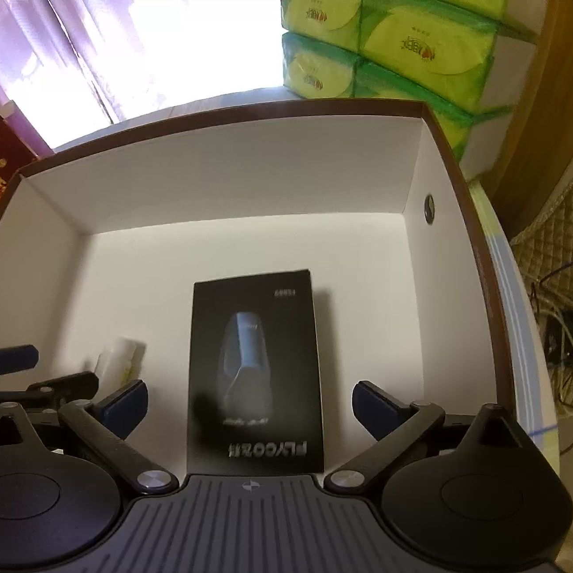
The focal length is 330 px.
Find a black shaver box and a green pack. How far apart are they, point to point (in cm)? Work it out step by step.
Black shaver box: pixel (254, 408), depth ≈ 17.9 cm
Green pack: pixel (316, 68), depth ≈ 29.3 cm
Gap across the image ≈ 32.9 cm
Depth gap = 29.3 - 17.9 = 11.4 cm
Straight-line distance = √(gap across the image² + depth gap²) = √(32.9² + 11.4²) = 34.8 cm
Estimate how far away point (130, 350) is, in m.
0.24
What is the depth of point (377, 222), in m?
0.26
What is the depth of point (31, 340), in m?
0.26
